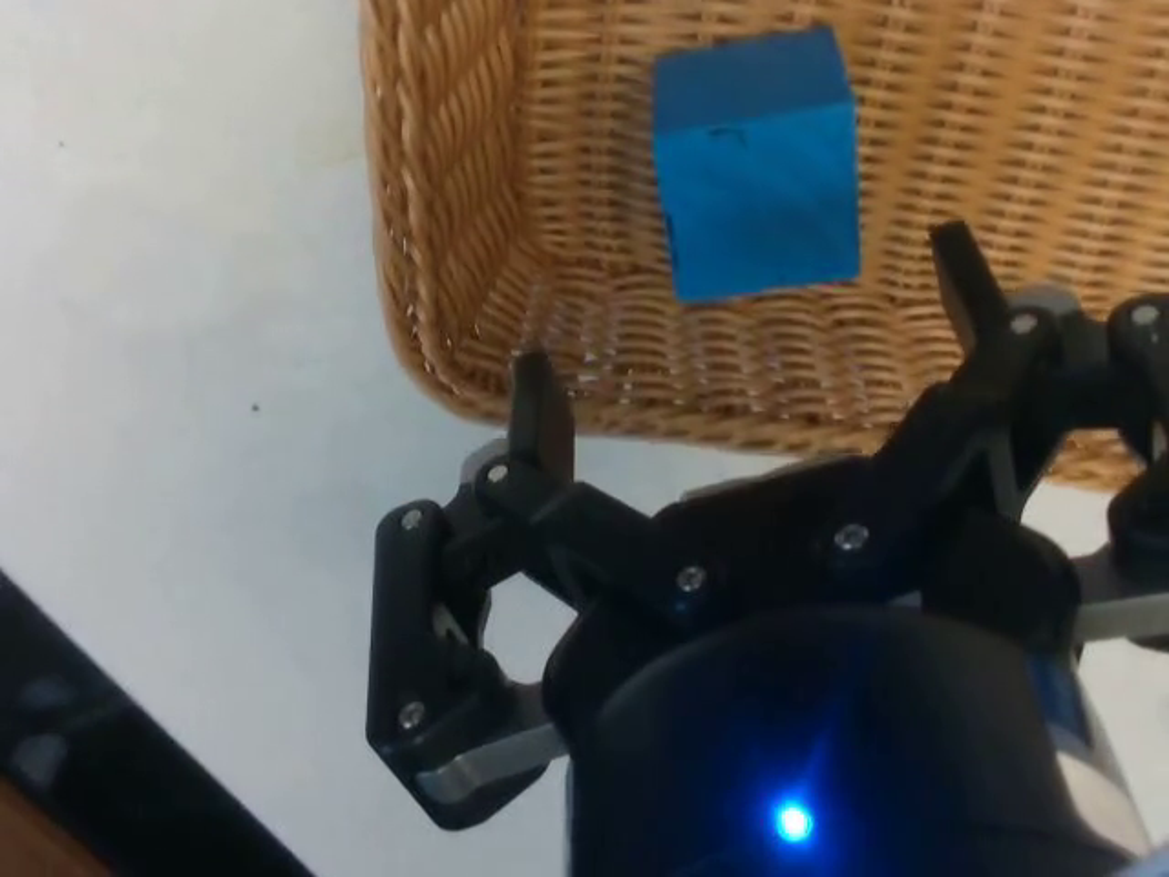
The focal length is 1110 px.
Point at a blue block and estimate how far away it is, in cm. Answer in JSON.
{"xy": [757, 114], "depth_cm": 26.8}
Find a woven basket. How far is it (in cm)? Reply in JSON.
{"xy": [1016, 114], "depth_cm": 31.5}
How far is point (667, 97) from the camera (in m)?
0.28
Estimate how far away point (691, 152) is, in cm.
27.2
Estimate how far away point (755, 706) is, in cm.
11.3
